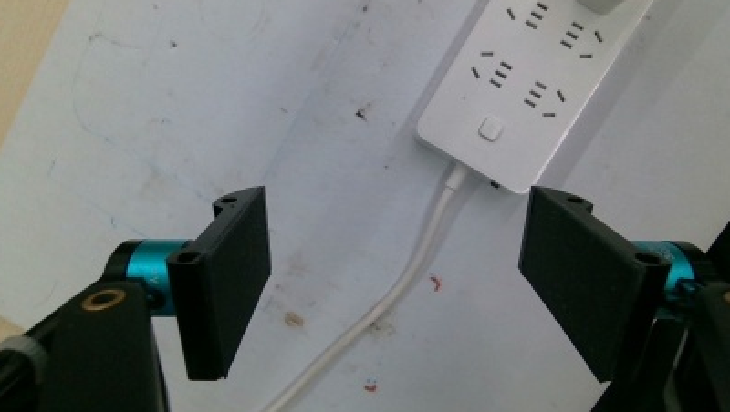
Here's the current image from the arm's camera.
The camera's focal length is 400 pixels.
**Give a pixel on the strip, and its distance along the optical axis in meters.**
530,84, 0.25 m

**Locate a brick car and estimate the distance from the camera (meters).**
I'd need a view that shows the brick car, and this one doesn't.

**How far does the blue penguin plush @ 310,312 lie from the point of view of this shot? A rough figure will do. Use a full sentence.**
I can't tell, because I don't see any blue penguin plush.

